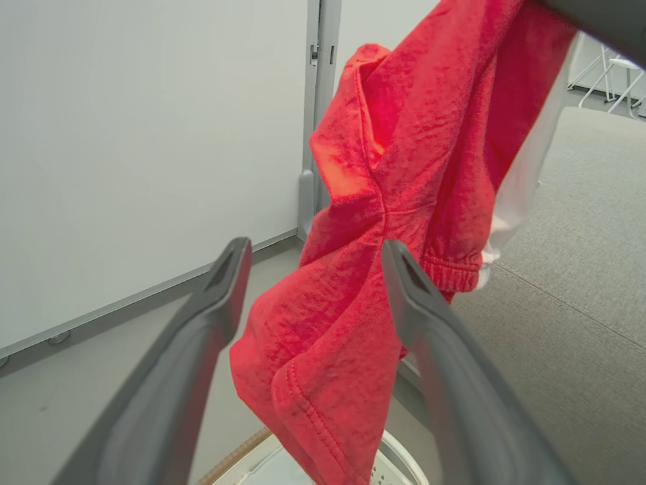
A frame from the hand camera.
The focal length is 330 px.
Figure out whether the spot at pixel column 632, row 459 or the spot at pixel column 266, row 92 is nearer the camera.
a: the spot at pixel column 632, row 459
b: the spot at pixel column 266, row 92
a
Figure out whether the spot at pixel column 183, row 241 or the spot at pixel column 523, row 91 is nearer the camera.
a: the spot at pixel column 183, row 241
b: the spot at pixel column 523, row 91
b
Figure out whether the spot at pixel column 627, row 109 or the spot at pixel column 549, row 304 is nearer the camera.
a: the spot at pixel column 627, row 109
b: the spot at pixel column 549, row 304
b
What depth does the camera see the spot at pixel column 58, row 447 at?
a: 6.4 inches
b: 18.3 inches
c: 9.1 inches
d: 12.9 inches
b
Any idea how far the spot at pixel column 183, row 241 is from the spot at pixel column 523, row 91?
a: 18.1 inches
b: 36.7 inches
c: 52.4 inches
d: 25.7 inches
d
